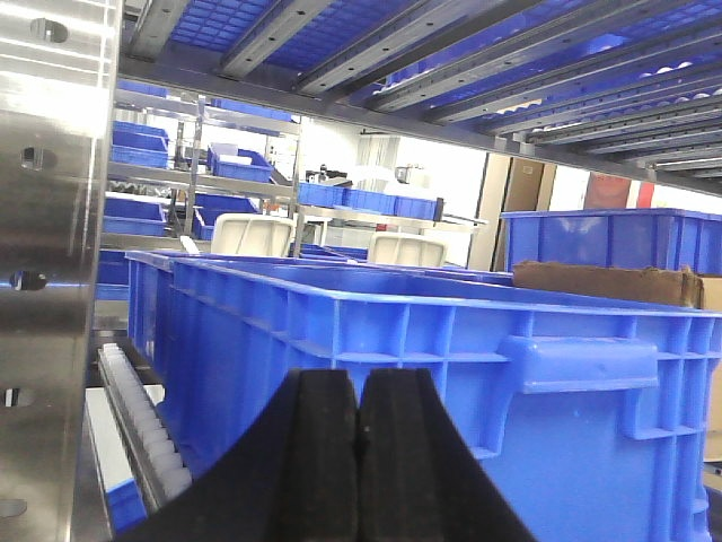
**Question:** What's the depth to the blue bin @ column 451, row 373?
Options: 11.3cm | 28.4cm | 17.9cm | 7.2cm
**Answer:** 28.4cm

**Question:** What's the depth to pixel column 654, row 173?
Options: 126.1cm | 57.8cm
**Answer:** 126.1cm

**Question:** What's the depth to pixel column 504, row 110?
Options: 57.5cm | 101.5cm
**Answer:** 101.5cm

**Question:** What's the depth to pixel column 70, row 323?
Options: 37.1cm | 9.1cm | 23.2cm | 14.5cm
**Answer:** 23.2cm

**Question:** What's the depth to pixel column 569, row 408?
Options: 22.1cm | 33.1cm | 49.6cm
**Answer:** 33.1cm

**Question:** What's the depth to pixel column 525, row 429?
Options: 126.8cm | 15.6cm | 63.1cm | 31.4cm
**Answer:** 31.4cm

